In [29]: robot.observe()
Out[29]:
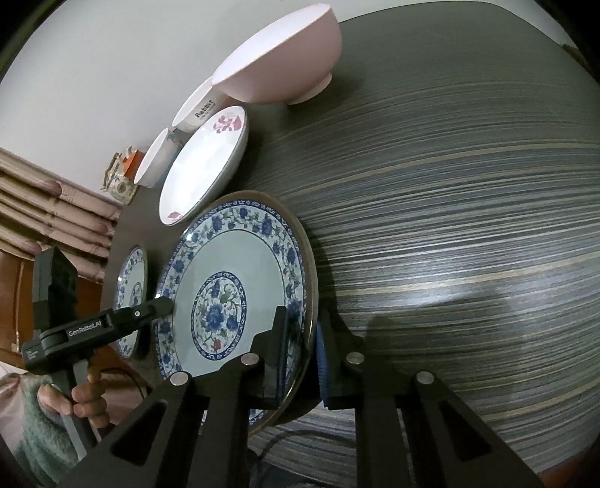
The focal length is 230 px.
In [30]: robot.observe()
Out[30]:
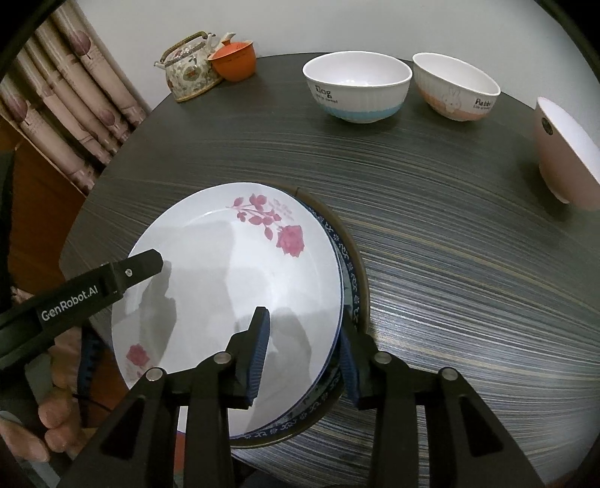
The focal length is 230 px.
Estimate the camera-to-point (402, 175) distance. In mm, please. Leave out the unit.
184

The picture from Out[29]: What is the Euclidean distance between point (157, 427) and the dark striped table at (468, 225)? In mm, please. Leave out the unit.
162

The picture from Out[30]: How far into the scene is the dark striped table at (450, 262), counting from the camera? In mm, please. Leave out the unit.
148

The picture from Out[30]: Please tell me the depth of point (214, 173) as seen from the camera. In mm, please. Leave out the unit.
232

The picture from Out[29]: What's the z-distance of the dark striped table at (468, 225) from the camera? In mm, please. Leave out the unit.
100

